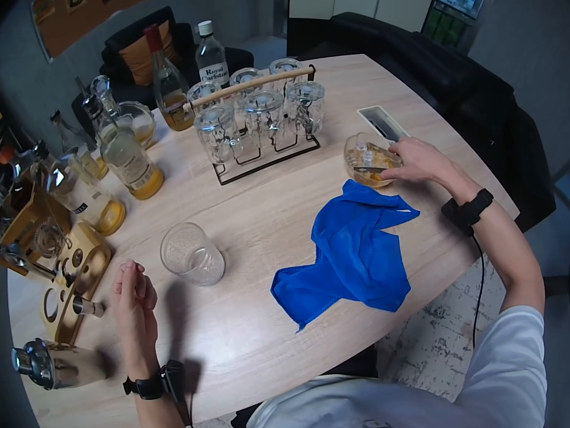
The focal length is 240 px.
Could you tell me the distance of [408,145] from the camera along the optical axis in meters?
0.361

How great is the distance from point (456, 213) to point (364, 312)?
8.76 inches

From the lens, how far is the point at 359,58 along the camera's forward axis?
75.7cm

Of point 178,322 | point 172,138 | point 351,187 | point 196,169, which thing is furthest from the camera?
point 172,138

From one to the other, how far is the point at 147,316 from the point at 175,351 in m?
0.112

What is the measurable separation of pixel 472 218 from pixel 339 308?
256 mm

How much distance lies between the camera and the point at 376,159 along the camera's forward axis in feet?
1.577

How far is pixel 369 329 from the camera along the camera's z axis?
34.4 centimetres

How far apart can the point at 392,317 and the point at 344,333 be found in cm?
8.8

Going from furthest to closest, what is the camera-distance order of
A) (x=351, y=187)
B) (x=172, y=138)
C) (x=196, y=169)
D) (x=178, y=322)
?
(x=172, y=138) > (x=196, y=169) > (x=351, y=187) > (x=178, y=322)

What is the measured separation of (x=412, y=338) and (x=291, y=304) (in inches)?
40.08

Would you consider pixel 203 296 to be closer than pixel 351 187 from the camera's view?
Yes

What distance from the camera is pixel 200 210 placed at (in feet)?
1.494

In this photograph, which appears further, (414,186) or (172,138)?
(172,138)

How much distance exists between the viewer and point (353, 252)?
365 millimetres

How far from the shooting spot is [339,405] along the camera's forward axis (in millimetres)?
310

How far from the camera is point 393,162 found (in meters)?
0.479

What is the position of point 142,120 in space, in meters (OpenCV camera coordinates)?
(-0.366, -0.239, 0.506)

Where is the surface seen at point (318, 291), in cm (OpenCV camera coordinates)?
(5.2, 12.2, 36.8)

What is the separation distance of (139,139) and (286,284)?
1.639 ft

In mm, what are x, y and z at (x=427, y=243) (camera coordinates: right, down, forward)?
(274, 54, 408)

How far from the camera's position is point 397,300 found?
34.0 cm

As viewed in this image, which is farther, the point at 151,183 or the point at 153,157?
the point at 153,157
